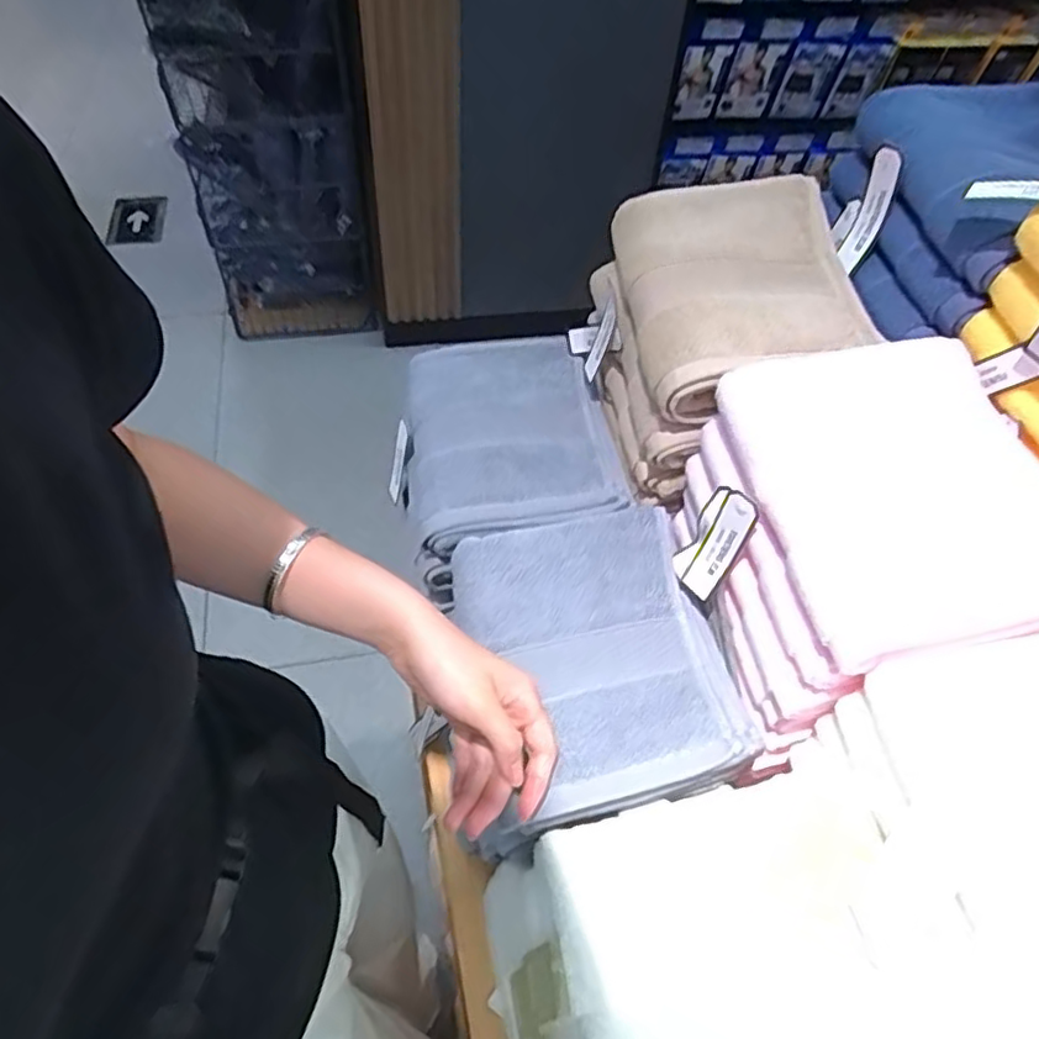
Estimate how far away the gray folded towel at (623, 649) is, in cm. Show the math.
Edge pixels: (549, 525), (644, 802)
Actual size ≈ 20.0 cm
Size in pixels = √((644 − 549)² + (802 − 525)²) = 293 px
Focal length ≈ 740 px
Depth = focal length × actual size ÷ size in pixels = 740 × 20.0 ÷ 293 = 50.5 cm
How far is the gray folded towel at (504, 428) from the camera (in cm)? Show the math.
Edge pixels: (406, 483), (628, 484)
Actual size ≈ 19.1 cm
Size in pixels = √((628 − 406)² + (484 − 483)²) = 222 px
Depth = focal length × actual size ÷ size in pixels = 740 × 19.1 ÷ 222 = 63.7 cm
